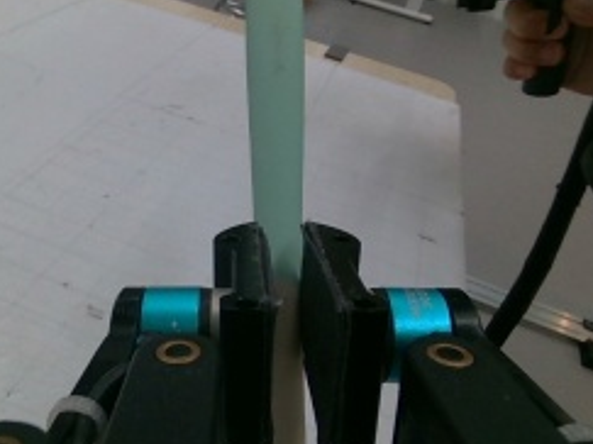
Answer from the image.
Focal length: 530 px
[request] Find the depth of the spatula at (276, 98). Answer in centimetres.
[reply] 11.2 centimeters
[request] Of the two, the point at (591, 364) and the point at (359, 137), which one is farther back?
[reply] the point at (591, 364)
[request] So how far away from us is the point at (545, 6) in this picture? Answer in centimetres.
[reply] 33.5 centimeters
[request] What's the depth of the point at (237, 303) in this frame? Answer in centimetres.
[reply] 7.6 centimeters
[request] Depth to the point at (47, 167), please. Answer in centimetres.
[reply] 28.6 centimeters
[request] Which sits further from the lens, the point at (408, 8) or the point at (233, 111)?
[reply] the point at (408, 8)
